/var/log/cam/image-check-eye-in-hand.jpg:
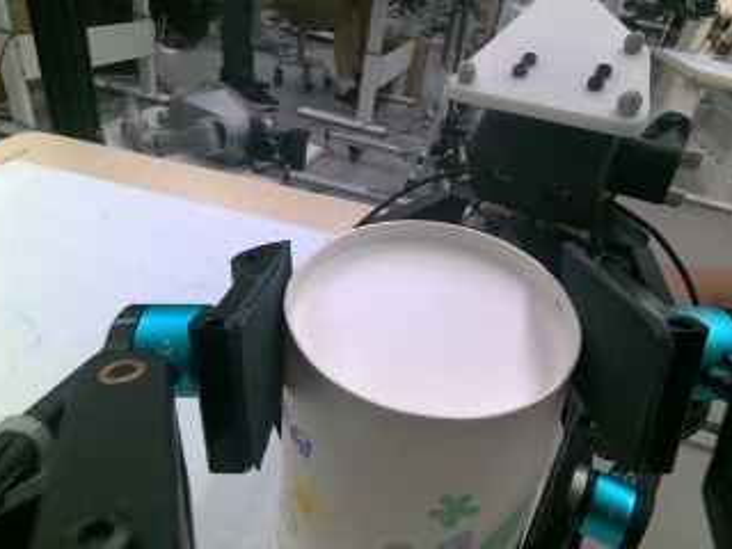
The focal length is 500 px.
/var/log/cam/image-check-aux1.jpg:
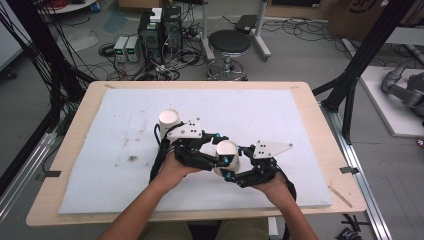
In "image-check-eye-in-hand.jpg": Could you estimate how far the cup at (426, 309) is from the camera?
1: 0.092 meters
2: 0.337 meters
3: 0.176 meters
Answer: 1
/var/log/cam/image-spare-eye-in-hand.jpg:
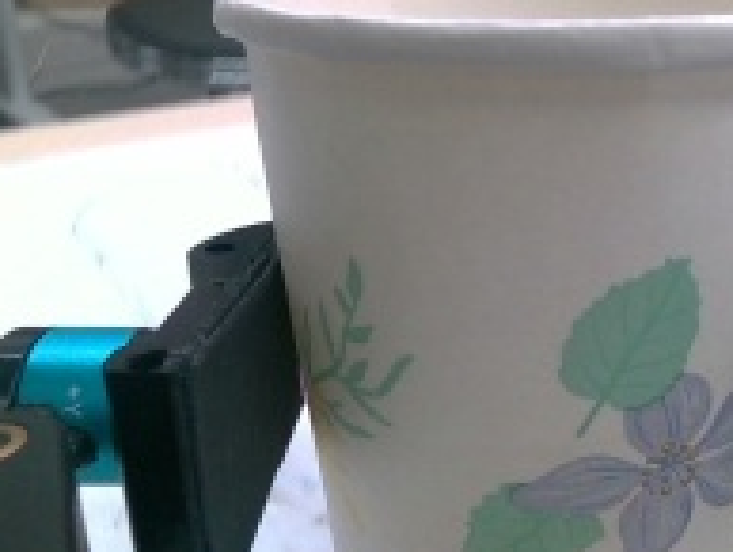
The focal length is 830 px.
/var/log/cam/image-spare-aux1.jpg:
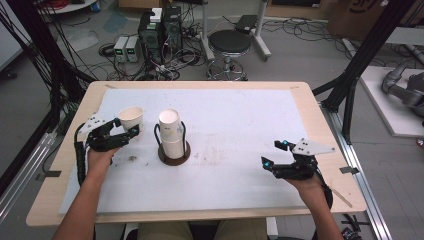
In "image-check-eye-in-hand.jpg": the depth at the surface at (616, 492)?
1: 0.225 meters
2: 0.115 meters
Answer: 2
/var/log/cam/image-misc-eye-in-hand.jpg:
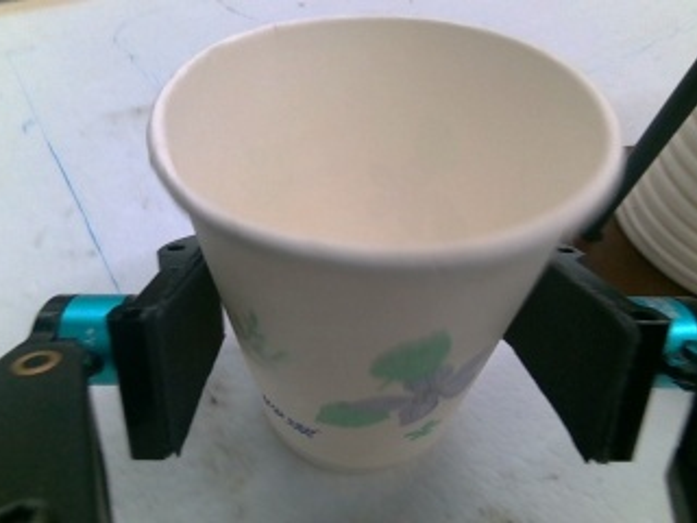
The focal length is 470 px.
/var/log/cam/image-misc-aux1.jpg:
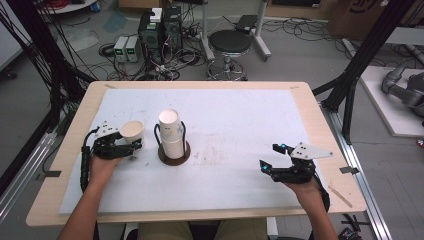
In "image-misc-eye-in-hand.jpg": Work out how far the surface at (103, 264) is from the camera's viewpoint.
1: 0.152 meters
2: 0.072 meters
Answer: 1
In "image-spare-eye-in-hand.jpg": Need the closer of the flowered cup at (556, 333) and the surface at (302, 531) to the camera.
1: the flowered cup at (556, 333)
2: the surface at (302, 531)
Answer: 1
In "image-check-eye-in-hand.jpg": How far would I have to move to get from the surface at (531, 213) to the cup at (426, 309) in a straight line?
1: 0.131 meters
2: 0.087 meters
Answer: 2
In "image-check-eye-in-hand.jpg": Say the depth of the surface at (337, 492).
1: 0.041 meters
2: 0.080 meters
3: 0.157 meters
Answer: 2
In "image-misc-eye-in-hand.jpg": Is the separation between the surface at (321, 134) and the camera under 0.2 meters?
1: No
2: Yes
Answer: 2
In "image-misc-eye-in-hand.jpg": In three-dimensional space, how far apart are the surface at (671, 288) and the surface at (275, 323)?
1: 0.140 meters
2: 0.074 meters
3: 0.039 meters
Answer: 1
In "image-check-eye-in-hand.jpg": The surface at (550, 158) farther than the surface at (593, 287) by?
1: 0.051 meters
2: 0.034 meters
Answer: 1
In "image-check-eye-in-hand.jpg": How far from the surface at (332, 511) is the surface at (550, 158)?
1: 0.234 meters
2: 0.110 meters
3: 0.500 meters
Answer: 2
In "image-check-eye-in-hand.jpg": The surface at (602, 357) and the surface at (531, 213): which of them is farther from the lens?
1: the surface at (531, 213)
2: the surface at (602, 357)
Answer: 1
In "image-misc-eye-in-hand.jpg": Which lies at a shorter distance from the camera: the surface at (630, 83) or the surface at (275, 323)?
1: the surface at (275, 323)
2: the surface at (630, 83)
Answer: 1
